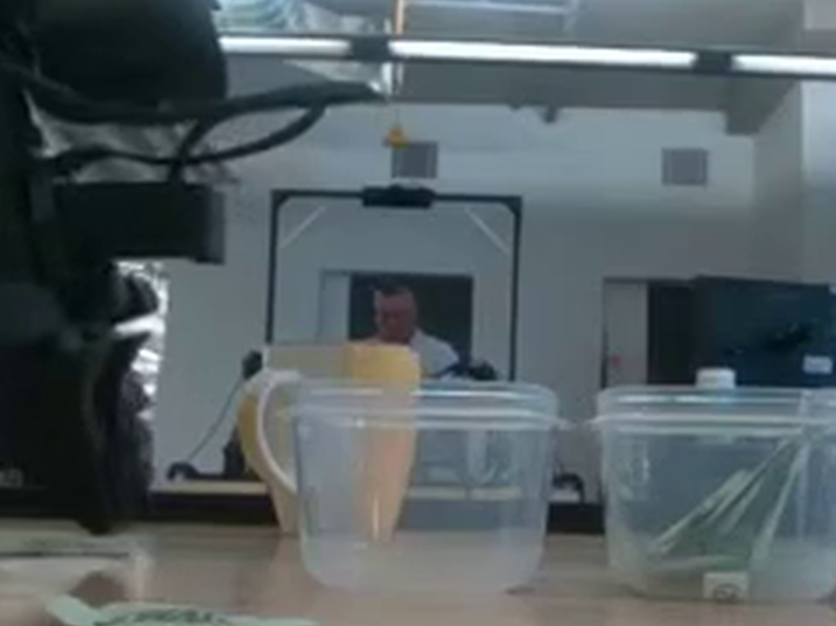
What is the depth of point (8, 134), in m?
0.426
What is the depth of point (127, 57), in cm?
43.9
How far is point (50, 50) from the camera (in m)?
0.435
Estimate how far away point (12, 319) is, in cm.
36.0
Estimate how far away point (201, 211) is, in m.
0.432
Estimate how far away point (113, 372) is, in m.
0.476
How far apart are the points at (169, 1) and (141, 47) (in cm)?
2.0
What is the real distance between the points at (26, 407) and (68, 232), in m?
0.067
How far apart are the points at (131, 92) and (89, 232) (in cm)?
6.5
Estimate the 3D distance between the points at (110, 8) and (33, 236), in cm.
9.1
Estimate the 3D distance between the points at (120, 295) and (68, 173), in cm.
9.3
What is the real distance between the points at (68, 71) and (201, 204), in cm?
7.1
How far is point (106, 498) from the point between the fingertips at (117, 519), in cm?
2.6
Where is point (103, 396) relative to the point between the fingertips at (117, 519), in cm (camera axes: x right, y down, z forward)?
-1.1, -4.9, 1.4
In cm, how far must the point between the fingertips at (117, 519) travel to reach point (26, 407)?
6.2
